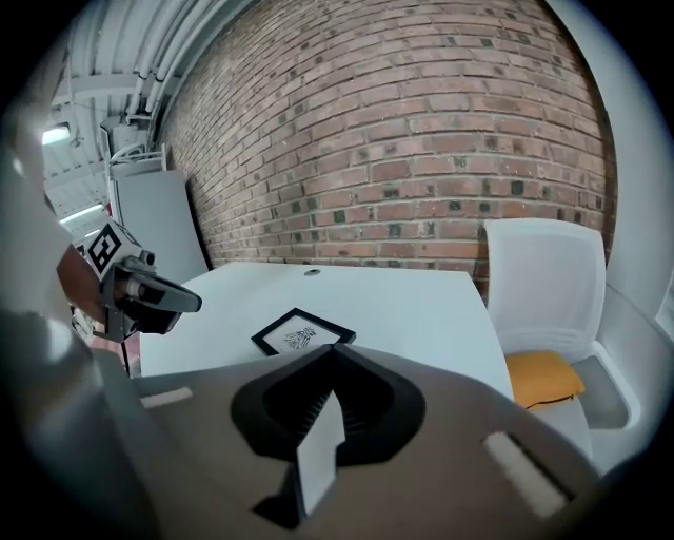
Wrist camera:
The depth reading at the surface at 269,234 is 27.6 in.
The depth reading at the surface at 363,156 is 16.0 in.
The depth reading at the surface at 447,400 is 1.6 in.
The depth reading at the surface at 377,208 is 17.9 in.
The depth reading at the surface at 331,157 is 17.6 in.
